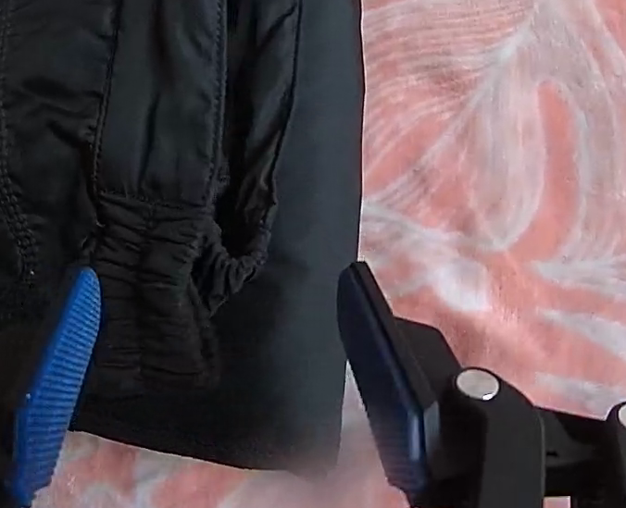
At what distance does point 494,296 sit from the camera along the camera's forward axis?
175 mm

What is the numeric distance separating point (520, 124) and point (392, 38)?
60 mm

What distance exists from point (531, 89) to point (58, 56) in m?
0.15

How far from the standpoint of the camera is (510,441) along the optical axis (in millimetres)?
73

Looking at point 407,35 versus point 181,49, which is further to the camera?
point 407,35

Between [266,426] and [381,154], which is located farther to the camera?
[381,154]

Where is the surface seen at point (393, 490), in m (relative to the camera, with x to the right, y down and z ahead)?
(0.027, 0.075, 0.167)

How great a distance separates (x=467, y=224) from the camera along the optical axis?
18.2 cm

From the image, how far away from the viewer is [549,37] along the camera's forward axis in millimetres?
180

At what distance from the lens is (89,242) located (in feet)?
0.49

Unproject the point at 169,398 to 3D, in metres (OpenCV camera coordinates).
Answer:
(-0.042, 0.045, 0.167)

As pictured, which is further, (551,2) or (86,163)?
(551,2)

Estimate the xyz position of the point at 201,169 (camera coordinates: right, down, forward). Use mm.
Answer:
(-27, -20, 135)

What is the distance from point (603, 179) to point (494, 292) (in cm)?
5.1

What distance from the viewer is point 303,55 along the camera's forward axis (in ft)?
0.56

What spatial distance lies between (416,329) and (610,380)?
0.312ft

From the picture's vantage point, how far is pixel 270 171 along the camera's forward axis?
0.15 m

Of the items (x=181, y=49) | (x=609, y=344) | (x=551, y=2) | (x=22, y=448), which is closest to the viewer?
(x=22, y=448)

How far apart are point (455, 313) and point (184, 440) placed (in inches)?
3.64

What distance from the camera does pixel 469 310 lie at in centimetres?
17.7

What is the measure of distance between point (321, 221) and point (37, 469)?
11.4cm

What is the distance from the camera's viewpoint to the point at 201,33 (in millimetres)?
131

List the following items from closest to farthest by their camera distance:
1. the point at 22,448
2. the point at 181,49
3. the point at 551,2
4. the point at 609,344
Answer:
the point at 22,448 < the point at 181,49 < the point at 609,344 < the point at 551,2
